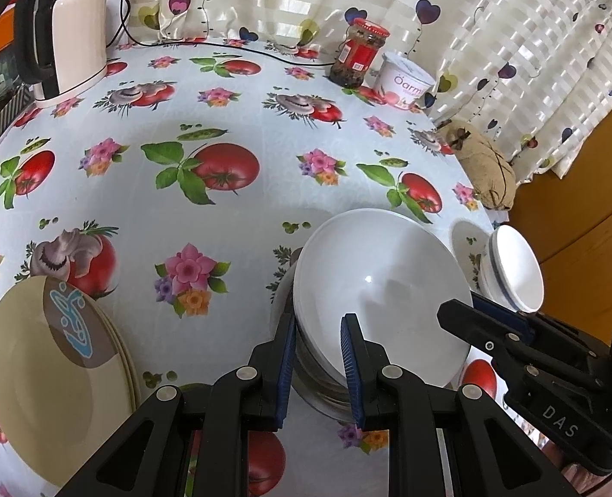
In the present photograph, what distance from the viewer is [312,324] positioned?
0.401ft

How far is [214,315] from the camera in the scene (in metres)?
0.178

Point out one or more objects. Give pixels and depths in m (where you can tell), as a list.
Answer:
- large white ceramic bowl (380, 297): 0.168 m
- shiny steel bowl (317, 379)
- desk (153, 206): 0.201 m

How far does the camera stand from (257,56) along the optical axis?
0.399m

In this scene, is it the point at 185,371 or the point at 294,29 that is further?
the point at 294,29

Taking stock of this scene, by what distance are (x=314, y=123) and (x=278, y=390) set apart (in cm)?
32.6

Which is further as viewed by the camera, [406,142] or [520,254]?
[406,142]

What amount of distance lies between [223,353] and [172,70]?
0.410 metres

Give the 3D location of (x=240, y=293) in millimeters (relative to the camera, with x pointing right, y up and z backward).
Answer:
(-49, -33, -191)

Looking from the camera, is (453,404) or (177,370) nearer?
(453,404)

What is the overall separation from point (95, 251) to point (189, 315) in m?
0.100

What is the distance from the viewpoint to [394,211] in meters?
0.285

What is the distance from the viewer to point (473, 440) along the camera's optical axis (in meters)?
0.042

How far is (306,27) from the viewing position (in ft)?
1.324

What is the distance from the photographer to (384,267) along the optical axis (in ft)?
0.555

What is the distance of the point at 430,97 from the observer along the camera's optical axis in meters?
0.496

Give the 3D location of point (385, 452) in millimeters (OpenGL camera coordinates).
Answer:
(62, -163, -158)

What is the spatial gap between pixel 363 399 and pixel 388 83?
0.507 m
